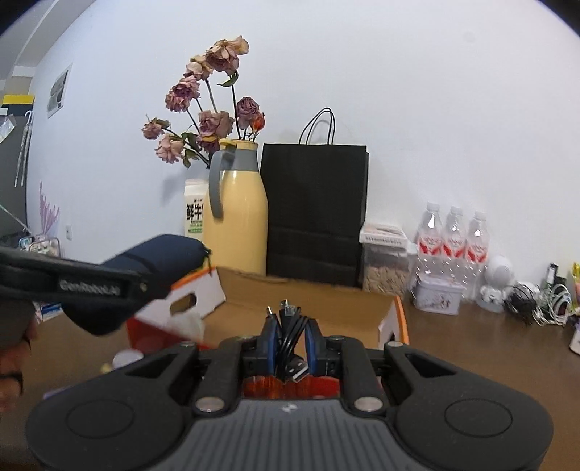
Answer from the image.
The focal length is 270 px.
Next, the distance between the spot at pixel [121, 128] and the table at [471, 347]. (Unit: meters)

1.366 m

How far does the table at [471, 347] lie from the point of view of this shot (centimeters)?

37.1 cm

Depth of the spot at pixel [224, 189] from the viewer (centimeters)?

49.2 cm

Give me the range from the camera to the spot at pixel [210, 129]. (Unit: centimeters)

52.3 cm

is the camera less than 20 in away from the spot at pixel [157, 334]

yes

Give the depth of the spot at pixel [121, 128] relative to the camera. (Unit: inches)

35.0 in

